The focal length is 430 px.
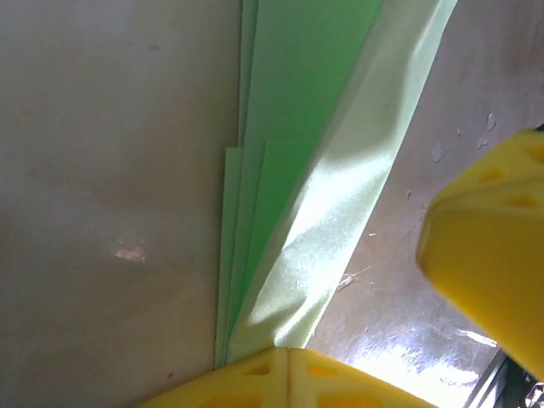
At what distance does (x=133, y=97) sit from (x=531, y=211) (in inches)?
2.38

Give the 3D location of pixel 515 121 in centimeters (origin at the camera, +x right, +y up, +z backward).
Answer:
(10.8, 3.7, -18.7)

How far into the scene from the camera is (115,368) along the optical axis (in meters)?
0.066

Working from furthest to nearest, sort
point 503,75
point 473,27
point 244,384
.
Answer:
1. point 503,75
2. point 473,27
3. point 244,384

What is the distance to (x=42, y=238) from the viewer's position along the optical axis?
5.5 cm

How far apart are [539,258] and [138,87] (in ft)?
0.206

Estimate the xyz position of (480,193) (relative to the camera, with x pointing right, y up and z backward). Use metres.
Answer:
(0.036, 0.002, -0.072)

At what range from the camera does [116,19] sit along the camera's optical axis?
57mm

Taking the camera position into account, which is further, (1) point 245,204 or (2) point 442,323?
(2) point 442,323

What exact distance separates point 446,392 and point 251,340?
150mm

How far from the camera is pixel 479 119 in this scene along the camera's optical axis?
0.155 metres

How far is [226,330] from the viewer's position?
0.081 m

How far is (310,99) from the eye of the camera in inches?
3.21

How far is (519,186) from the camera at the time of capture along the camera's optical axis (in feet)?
0.233

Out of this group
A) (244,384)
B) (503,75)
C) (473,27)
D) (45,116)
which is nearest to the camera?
(45,116)

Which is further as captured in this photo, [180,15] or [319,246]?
[319,246]

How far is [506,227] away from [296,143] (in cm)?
3.9

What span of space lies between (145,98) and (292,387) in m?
0.052

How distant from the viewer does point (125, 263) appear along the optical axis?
0.064 m

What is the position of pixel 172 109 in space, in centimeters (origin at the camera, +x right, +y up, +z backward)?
(-1.5, 1.4, -6.5)

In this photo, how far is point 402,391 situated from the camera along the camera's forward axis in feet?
0.231

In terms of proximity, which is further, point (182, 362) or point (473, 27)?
point (473, 27)

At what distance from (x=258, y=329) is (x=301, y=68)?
0.050 meters
